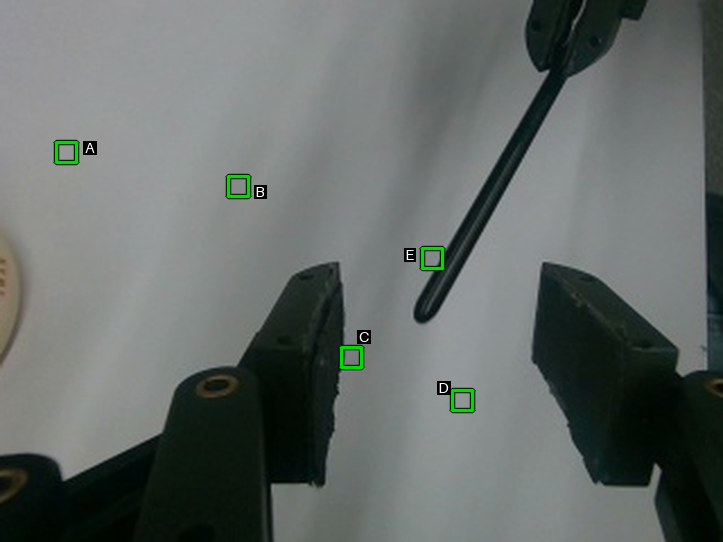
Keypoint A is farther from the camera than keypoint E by 3.5 centimeters.
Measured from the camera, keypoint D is 19.6 centimeters away.
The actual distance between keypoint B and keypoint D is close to 14.2 centimeters.
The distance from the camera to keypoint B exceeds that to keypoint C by 3.3 centimeters.
